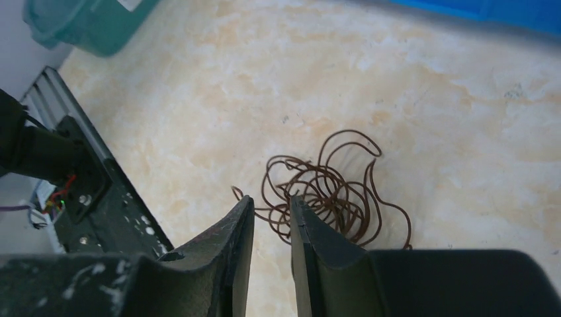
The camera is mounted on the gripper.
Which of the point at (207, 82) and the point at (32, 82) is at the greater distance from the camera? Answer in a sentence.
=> Depth comparison of the point at (207, 82) and the point at (32, 82): the farther is the point at (32, 82).
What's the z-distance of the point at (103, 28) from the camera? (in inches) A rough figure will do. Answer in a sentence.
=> The camera depth at the point at (103, 28) is 16in.
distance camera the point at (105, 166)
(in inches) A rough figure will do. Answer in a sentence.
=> In this image, the depth of the point at (105, 166) is roughly 15in.
